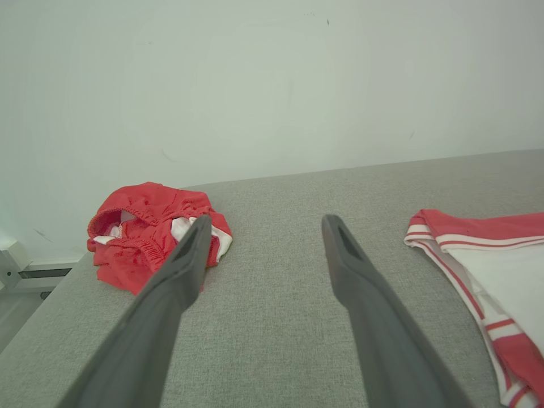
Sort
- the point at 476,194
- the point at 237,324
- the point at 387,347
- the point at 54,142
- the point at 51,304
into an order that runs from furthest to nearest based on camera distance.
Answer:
1. the point at 54,142
2. the point at 476,194
3. the point at 51,304
4. the point at 237,324
5. the point at 387,347

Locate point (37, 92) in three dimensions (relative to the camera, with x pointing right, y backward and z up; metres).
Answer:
(-0.548, -0.616, 0.263)

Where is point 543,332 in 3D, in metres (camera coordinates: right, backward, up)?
(0.201, -0.195, -0.095)

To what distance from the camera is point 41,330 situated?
27.0 centimetres

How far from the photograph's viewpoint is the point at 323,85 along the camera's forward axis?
0.600 metres

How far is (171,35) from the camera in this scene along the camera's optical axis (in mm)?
564

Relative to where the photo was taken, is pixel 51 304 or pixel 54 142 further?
pixel 54 142

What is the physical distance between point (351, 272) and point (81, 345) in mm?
283

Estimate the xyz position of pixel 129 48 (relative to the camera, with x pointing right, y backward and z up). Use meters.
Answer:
(-0.300, -0.574, 0.328)

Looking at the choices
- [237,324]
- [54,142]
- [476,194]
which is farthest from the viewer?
[54,142]

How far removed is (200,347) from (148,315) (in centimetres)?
19.1

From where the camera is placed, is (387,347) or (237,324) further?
(237,324)

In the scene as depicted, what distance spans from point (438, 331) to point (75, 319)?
34.7cm

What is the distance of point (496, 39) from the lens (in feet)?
1.821

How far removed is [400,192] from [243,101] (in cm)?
39.6

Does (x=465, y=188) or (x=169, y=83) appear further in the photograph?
(x=169, y=83)

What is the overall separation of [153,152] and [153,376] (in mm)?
690

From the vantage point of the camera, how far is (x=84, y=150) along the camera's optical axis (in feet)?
2.226

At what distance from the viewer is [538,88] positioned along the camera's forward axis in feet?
1.941

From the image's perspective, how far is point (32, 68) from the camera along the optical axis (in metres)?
0.593

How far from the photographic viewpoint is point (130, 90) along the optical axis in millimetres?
612

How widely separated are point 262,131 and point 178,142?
20.5cm

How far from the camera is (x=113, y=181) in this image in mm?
714
